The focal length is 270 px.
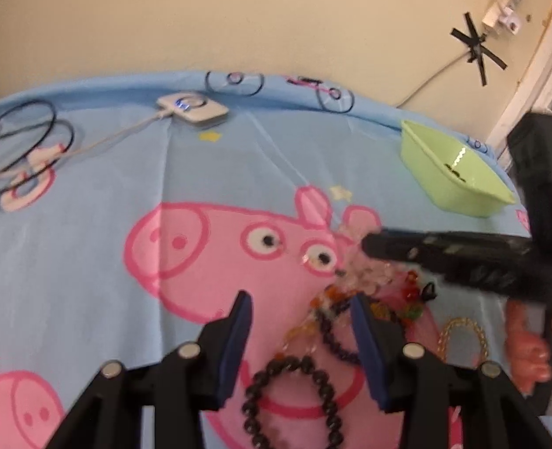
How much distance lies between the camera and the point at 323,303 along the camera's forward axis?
0.174 metres

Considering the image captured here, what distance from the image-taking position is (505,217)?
13.93 inches

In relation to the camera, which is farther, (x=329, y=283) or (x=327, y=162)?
(x=327, y=162)

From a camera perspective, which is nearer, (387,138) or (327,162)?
(327,162)

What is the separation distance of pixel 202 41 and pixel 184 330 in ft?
1.183

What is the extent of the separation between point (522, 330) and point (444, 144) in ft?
1.256

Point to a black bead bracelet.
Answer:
(292, 415)

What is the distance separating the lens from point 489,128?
549 millimetres

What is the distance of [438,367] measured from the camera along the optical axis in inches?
2.38

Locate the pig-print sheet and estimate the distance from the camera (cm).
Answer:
[99,204], 18.8 cm

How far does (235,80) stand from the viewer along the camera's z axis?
13.18 inches

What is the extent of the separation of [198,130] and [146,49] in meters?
0.166

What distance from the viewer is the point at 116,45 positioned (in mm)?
267

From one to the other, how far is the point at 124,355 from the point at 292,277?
0.400ft

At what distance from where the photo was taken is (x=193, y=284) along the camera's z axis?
165 mm

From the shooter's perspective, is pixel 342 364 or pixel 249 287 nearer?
pixel 342 364

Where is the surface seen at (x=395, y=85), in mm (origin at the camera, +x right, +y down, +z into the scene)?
(217, -266, 425)

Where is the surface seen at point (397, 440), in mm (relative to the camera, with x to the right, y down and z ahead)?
(71, 132, 114)

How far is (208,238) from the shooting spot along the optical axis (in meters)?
0.193
